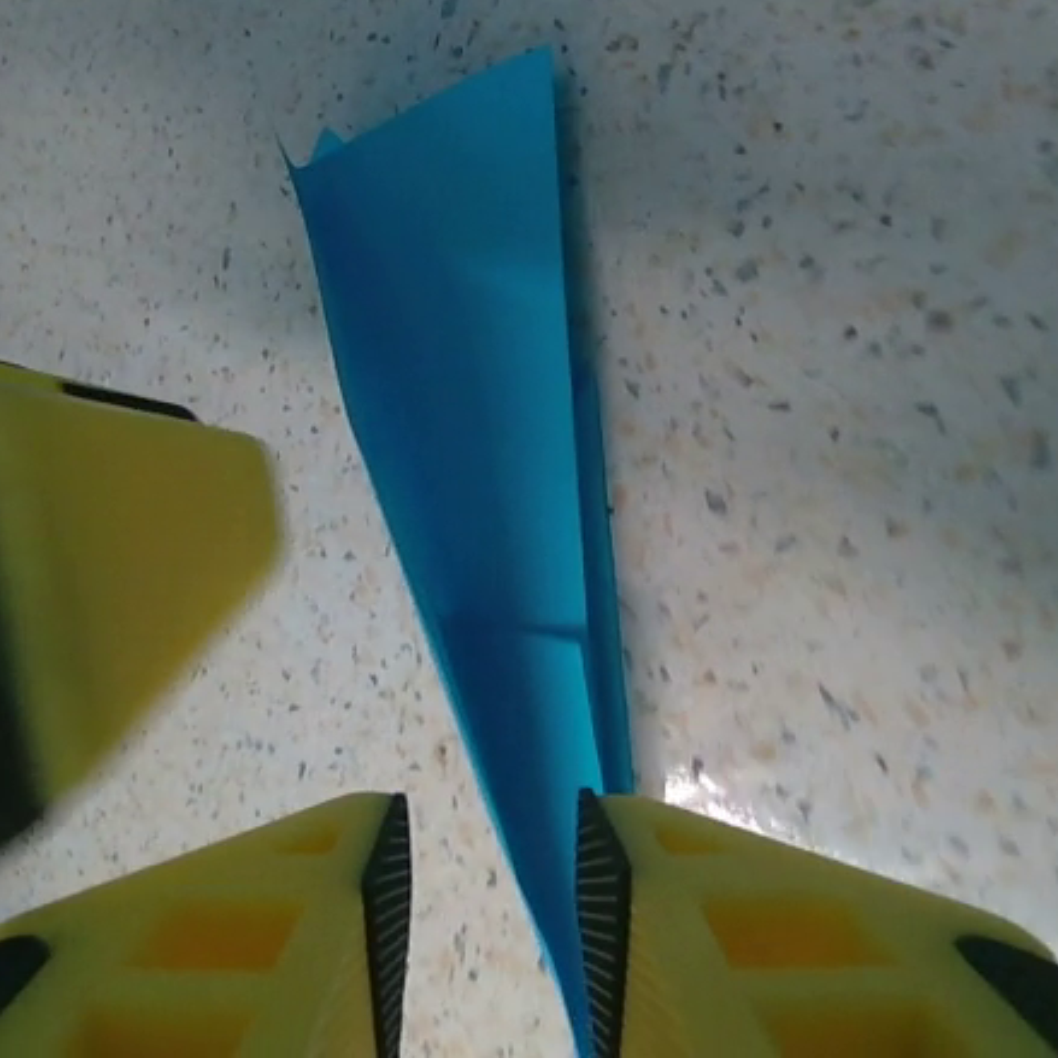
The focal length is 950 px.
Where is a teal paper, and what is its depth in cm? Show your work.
Location: (432, 213)
Endpoints: (420, 108), (533, 917)
Span in the image = √((533 - 420)² + (917 - 108)²) = 817 px
Actual span ≈ 15.0 cm
Depth = focal length × actual span / span in the image = 950 × 15.0 / 817 = 17.4 cm
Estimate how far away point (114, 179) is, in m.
0.272
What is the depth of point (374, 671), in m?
0.200
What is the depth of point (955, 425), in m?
0.122
